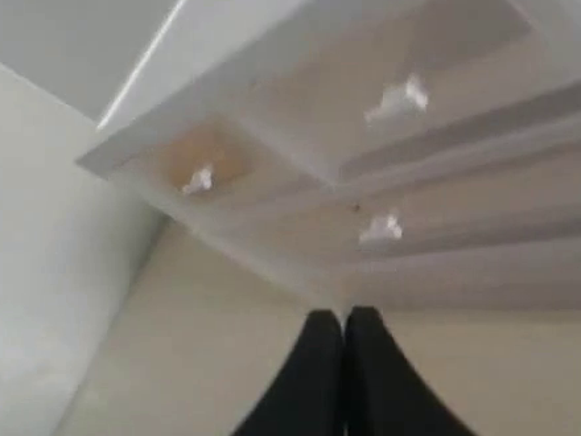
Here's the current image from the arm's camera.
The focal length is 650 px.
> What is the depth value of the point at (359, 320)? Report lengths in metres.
0.112 m
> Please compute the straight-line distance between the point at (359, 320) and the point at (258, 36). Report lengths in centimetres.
15.8 cm
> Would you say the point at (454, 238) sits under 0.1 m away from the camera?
no
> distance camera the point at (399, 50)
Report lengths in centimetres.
22.5 cm
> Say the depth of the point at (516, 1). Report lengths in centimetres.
18.2 cm
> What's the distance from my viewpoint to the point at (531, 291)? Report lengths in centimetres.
35.6 cm
